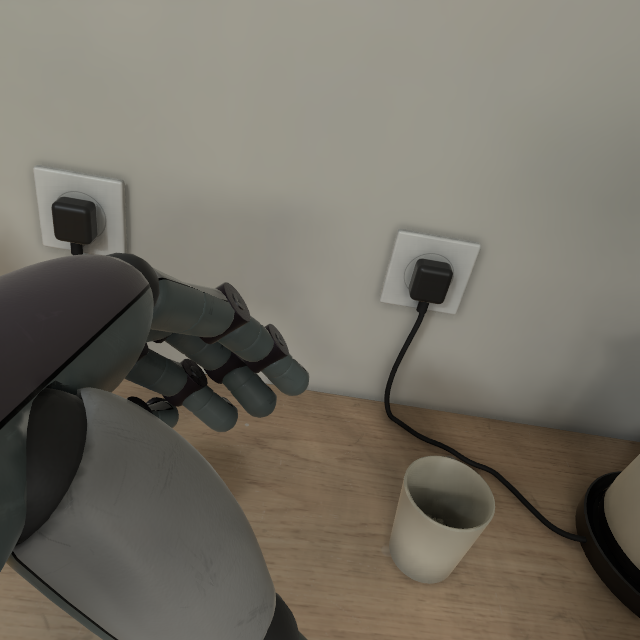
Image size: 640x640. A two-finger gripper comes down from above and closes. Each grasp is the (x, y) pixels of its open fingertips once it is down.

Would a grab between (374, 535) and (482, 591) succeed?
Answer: No

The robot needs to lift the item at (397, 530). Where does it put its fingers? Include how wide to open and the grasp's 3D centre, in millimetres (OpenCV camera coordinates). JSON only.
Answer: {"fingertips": [[391, 487], [489, 541]], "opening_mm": 90, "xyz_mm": [101, 165, 462]}

